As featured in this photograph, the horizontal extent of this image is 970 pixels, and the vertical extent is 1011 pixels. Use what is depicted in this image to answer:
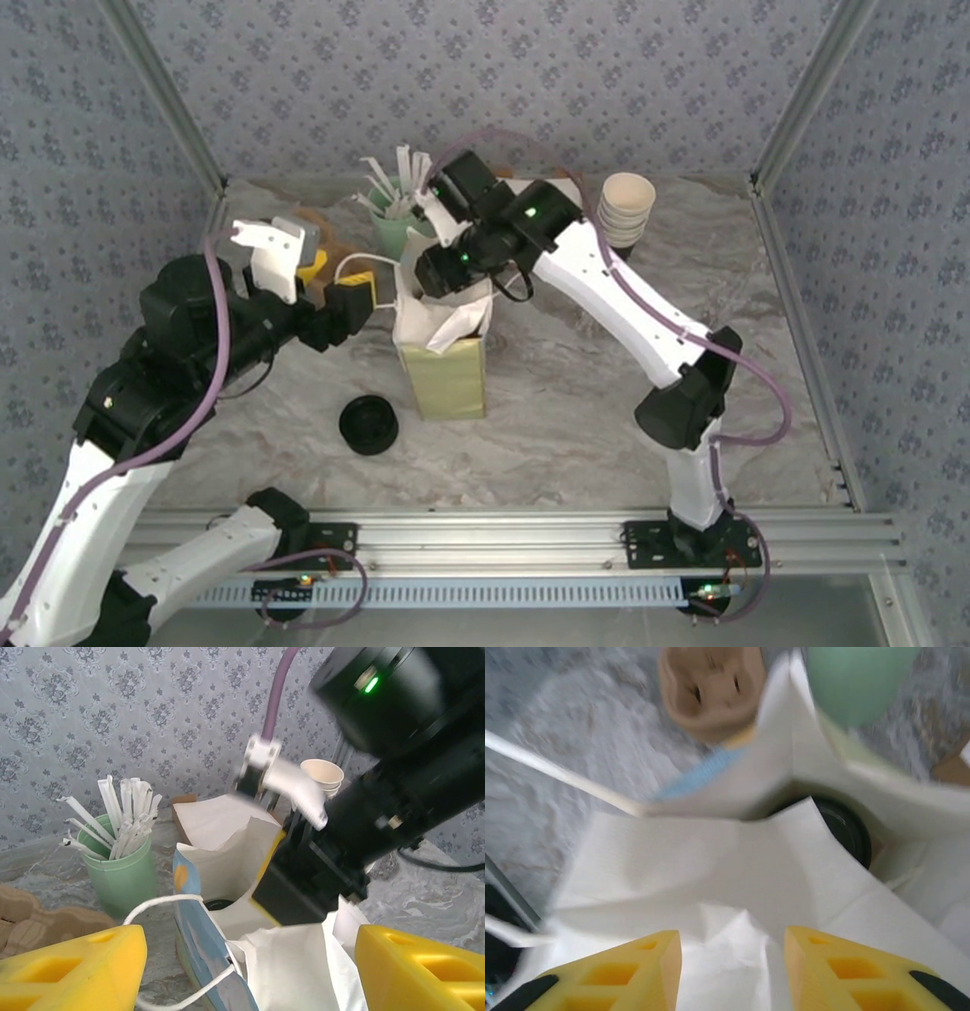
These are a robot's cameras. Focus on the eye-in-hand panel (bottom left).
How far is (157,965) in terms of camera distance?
473 mm

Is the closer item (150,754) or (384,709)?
(384,709)

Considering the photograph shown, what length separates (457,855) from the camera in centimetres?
79.0

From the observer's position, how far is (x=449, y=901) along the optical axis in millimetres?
636

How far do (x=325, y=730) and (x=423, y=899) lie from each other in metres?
0.55

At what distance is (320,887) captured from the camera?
0.675 ft

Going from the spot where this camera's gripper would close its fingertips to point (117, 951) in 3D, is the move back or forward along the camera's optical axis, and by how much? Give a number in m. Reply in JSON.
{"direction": "back", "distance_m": 0.018}

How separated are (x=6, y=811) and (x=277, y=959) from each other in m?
0.61

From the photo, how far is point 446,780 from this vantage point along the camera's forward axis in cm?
16.2

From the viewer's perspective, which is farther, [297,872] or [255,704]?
[255,704]

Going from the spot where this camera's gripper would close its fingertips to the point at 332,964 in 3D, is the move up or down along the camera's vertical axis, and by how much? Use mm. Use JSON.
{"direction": "down", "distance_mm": 70}

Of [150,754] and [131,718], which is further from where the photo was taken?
[150,754]

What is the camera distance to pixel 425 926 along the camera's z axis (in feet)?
1.91

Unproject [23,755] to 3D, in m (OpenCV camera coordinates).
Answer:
(-0.398, -0.133, 0.526)

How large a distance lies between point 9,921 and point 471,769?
551 millimetres

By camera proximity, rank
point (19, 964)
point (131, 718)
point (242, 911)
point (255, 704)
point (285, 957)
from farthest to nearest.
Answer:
point (255, 704)
point (131, 718)
point (242, 911)
point (285, 957)
point (19, 964)

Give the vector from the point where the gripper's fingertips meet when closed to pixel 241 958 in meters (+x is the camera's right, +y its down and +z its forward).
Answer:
(-0.005, 0.066, 0.139)

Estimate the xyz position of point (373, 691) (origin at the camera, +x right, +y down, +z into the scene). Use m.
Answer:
(0.062, -0.067, 0.144)

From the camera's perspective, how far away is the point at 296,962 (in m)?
0.24

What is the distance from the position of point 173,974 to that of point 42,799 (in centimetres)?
43.3

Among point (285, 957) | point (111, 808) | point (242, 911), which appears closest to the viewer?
point (285, 957)

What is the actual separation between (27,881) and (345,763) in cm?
94.4

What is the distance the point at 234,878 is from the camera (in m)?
0.42

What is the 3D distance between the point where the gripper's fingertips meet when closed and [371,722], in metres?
0.13

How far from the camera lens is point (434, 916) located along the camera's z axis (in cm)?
60.2

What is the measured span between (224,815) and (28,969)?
629mm

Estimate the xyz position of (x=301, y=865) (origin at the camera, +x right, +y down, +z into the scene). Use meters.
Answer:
(0.038, 0.025, 0.208)
